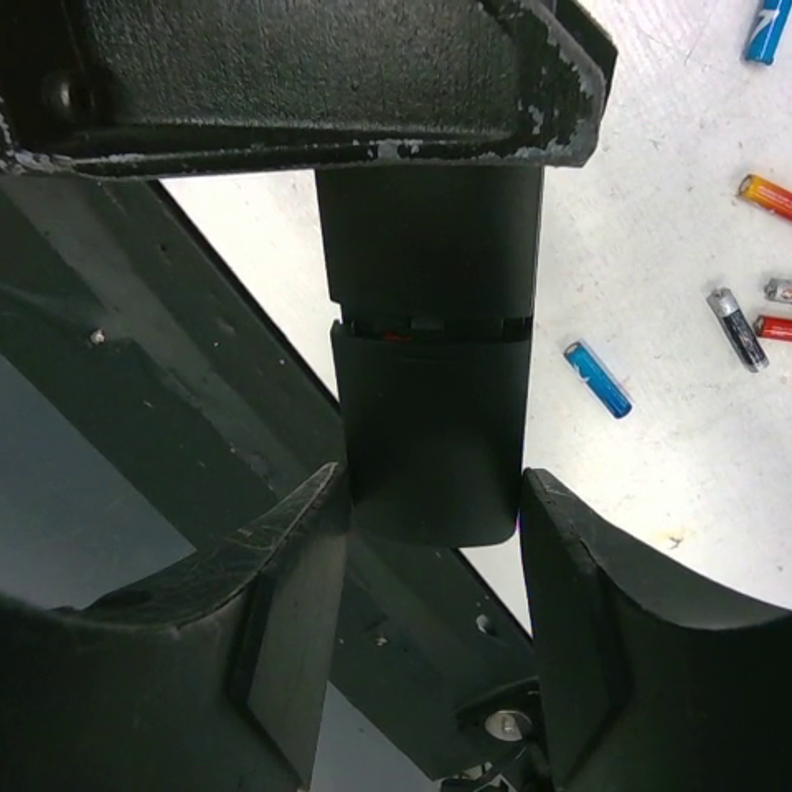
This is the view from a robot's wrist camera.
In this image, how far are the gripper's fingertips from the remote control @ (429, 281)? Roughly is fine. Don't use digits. five centimetres
